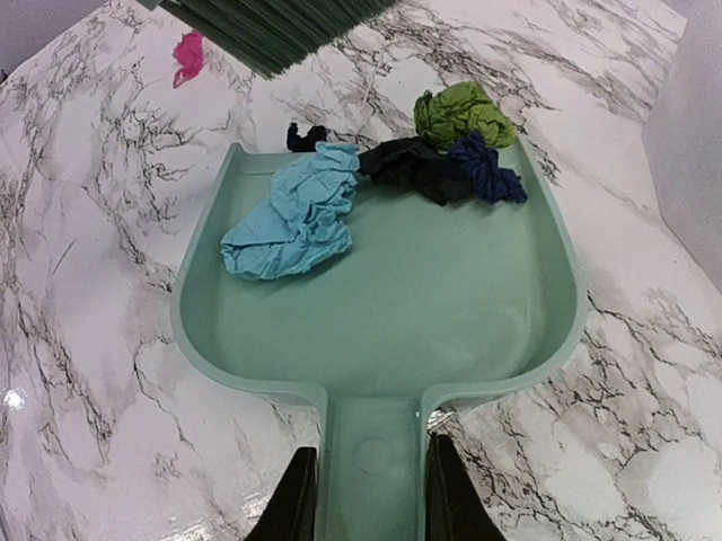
[request] How far away from the viewer does the point at (x=367, y=374) sit? A rough figure will do.
[reply] 13 centimeters
[request] At what distance from the camera does the point at (x=287, y=247) appear? A rough figure will do.
[reply] 15 centimeters
[request] Which is the more faraway one, the point at (x=548, y=19) or the point at (x=28, y=415)?
[reply] the point at (x=548, y=19)
[request] Depth of the point at (x=396, y=310) from the viewer? A rough figure will do.
[reply] 14 centimeters
[request] how far the point at (x=641, y=336) from the point at (x=367, y=374)
A rough figure will do.
[reply] 13 centimeters
[request] Depth of the point at (x=641, y=336) from the viewer? A rough figure will do.
[reply] 14 centimeters
